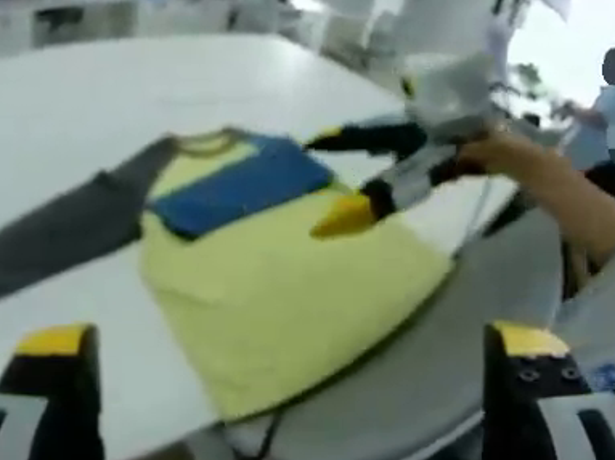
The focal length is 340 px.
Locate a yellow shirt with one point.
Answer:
(276, 274)

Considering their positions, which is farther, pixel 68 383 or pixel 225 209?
pixel 225 209

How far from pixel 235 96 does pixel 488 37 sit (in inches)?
36.30

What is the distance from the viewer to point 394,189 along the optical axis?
0.24 meters

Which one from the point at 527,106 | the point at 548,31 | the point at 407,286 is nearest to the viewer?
the point at 407,286

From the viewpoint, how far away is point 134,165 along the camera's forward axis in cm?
46.3

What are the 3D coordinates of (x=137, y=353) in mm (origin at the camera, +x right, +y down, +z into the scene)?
(-155, 120, 276)

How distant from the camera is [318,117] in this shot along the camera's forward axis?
756mm

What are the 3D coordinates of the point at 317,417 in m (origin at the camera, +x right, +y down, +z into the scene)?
(0.010, 0.166, 0.269)

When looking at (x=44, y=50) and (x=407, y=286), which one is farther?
(x=44, y=50)

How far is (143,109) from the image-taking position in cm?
60.0

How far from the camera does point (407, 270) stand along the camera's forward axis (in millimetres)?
451

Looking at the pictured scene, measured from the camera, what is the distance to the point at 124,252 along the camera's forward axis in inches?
13.90

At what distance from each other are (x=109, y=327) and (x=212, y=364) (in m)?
0.11

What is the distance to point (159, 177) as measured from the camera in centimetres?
46.0

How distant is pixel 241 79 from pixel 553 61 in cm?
443.5

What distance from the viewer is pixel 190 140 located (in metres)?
0.55

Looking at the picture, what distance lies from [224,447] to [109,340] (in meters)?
0.14
